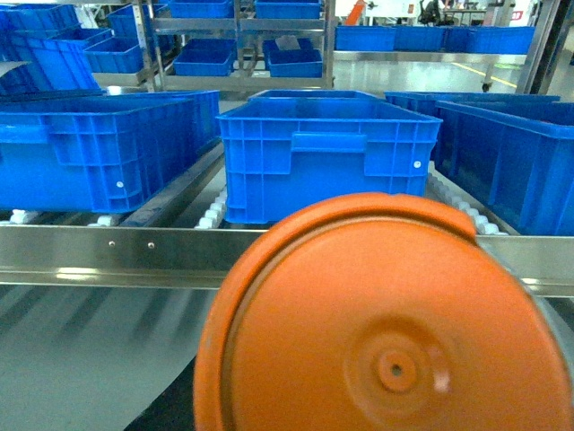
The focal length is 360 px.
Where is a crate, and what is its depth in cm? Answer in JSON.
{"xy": [326, 153], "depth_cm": 51.2}
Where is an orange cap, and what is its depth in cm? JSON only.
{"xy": [386, 323], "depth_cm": 8.9}
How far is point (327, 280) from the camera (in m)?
0.09
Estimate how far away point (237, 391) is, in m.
0.09
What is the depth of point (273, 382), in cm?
8.7
